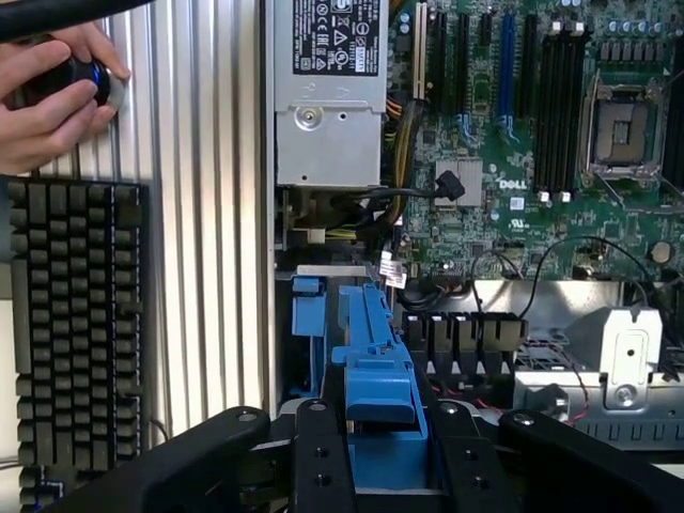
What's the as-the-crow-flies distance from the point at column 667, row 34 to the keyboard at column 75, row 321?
620 millimeters
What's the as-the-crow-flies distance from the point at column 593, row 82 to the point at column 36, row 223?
543 millimeters
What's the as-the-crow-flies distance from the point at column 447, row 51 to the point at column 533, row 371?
293 millimeters
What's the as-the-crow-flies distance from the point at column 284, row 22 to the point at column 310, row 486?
246 millimeters
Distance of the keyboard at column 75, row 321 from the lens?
403 millimeters
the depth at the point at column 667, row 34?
386 millimeters
